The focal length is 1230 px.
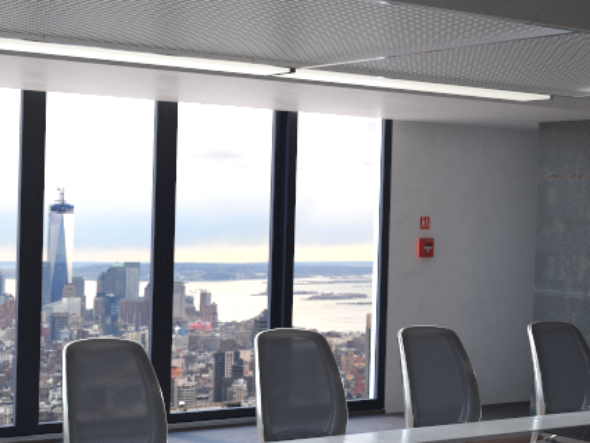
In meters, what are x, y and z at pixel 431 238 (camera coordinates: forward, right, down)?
(11.12, 1.19, 0.15)

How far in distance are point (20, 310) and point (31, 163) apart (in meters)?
1.07

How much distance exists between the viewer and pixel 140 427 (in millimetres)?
5146

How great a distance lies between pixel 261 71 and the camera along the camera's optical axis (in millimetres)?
6392

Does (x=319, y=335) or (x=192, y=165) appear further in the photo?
(x=192, y=165)

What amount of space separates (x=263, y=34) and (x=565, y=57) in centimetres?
121

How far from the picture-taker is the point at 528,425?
235 inches

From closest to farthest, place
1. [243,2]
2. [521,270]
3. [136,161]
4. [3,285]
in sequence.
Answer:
[243,2] < [3,285] < [136,161] < [521,270]

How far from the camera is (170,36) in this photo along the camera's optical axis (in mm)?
4178

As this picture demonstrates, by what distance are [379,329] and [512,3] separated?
7.37m

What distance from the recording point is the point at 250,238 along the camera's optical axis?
395 inches

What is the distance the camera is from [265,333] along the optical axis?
587 centimetres

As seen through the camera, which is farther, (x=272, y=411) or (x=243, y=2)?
(x=272, y=411)

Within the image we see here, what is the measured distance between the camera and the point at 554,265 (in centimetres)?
1057

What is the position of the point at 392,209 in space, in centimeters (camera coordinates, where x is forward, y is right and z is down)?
(1087, 83, -11)

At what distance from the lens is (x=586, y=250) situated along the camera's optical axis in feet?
33.9

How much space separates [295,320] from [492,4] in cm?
686

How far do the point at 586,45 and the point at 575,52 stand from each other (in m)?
0.18

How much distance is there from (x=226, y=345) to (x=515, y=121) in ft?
10.2

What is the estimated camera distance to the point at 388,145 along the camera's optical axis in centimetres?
1086

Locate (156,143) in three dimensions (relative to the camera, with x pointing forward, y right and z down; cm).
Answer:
(944, -107, -60)

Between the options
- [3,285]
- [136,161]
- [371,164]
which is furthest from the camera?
[371,164]

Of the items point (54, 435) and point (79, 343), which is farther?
point (54, 435)
